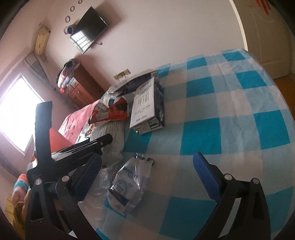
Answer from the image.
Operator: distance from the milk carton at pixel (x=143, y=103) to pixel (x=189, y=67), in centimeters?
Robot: 17.0 centimetres
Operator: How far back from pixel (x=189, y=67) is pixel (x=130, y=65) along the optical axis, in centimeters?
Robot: 122.1 centimetres
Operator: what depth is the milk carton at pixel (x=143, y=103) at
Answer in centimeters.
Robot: 20.8 centimetres
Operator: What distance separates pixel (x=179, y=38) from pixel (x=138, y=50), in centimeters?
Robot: 53.8 centimetres
